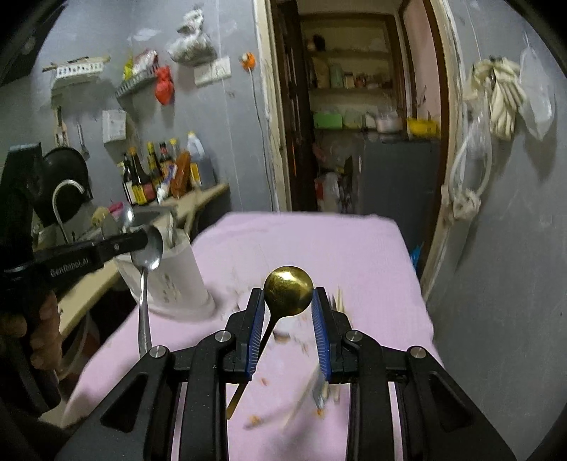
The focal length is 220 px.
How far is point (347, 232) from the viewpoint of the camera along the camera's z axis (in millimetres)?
469

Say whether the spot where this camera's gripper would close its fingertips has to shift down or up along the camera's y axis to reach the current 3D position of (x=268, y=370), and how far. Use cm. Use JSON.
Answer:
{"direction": "down", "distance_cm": 11.7}

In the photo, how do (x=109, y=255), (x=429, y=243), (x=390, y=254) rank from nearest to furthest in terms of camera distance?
(x=109, y=255) → (x=390, y=254) → (x=429, y=243)

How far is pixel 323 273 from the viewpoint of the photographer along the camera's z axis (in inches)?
14.57

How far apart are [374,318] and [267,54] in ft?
2.880

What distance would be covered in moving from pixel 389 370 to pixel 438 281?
1.074 m

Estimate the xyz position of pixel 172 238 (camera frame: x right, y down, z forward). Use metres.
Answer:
(-0.165, -0.001, 0.291)

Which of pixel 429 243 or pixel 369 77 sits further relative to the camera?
pixel 369 77

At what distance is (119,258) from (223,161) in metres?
0.705

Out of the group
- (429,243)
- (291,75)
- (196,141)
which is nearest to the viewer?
(196,141)

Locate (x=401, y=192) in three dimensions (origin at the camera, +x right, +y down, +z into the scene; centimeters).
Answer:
(64.6, -26.2, 107.4)

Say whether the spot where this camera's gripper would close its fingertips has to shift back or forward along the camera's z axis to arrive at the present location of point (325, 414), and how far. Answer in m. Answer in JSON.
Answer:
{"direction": "forward", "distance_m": 0.039}

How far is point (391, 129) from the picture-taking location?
1142 millimetres

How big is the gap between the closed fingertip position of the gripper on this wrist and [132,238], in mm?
152

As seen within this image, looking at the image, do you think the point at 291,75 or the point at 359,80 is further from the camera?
the point at 359,80

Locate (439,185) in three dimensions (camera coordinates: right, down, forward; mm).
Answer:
(655, -230, 739)

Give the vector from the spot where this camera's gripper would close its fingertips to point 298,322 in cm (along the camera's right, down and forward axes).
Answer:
(1.7, 7.8, 15.7)

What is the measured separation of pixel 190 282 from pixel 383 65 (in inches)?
87.62

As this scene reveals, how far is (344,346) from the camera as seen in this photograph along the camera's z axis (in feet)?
0.244

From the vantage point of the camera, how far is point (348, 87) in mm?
1531

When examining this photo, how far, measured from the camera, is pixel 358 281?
0.344 m

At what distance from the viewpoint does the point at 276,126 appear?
29.23 inches

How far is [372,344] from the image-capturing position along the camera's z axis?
7.0cm

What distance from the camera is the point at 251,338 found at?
79 mm

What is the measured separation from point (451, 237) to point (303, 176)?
112.9cm

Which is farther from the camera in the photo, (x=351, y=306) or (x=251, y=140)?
(x=251, y=140)

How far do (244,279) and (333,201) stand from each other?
1495 mm
